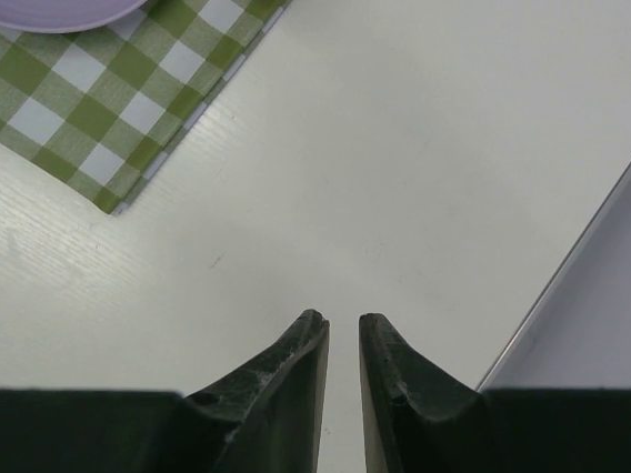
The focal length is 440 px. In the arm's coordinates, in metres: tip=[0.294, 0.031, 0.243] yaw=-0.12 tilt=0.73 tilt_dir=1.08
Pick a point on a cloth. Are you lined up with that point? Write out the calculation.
Cloth: at (98, 104)
Spot straight below the gripper: (262, 232)
Offset right in the image ≈ -0.114 m
Offset up in the image ≈ 0.097 m
Image right, in the arm's axes = (cos(yaw), sin(yaw)) = (cos(-0.12), sin(-0.12)) = (0.993, -0.120)
Image up, in the arm's axes = (-sin(yaw), cos(yaw)) = (0.120, 0.993)
Move = offset right * image right + offset up * image up = -0.114 * (0.993, -0.120) + 0.097 * (0.120, 0.993) = (-0.102, 0.110) m
New position = tip + move = (0.294, 0.031) + (-0.102, 0.110) = (0.192, 0.141) m
Distance to move = sqrt((-0.102)^2 + 0.110^2) = 0.150 m
Lined up (within 0.02 m)? 0.150 >= 0.02, so no
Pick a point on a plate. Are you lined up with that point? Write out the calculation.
Plate: at (31, 16)
Spot straight below the gripper: (262, 232)
Offset right in the image ≈ -0.146 m
Offset up in the image ≈ 0.149 m
Image right, in the arm's axes = (cos(yaw), sin(yaw)) = (cos(-0.12), sin(-0.12)) = (0.993, -0.120)
Image up, in the arm's axes = (-sin(yaw), cos(yaw)) = (0.120, 0.993)
Move = offset right * image right + offset up * image up = -0.146 * (0.993, -0.120) + 0.149 * (0.120, 0.993) = (-0.127, 0.165) m
New position = tip + move = (0.294, 0.031) + (-0.127, 0.165) = (0.167, 0.196) m
Distance to move = sqrt((-0.127)^2 + 0.165^2) = 0.208 m
Lined up (within 0.02 m)? 0.208 >= 0.02, so no
